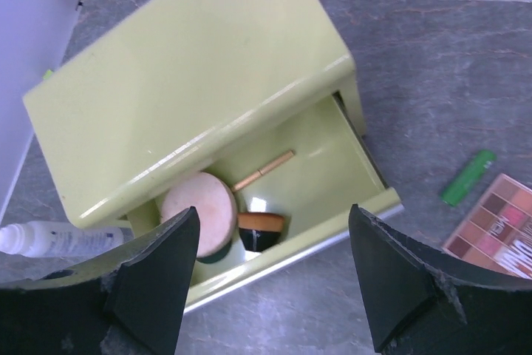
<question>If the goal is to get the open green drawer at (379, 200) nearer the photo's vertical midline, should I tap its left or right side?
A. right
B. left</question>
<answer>A. right</answer>
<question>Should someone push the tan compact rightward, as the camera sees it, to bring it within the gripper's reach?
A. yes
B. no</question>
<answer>A. yes</answer>
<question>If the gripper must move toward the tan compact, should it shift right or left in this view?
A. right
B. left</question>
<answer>B. left</answer>
